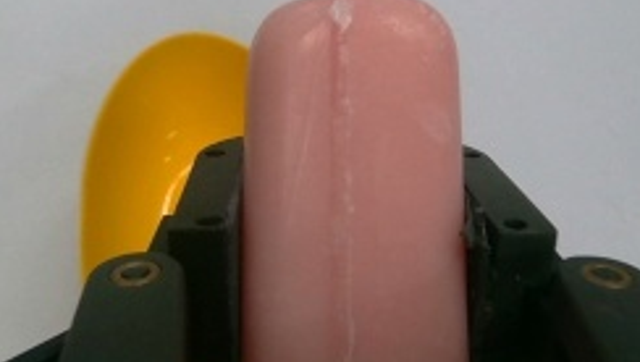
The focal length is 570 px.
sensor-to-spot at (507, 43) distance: 9 inches.
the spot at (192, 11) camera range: 9 inches.
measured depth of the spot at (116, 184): 6 inches.
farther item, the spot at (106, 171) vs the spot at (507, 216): The spot at (106, 171).
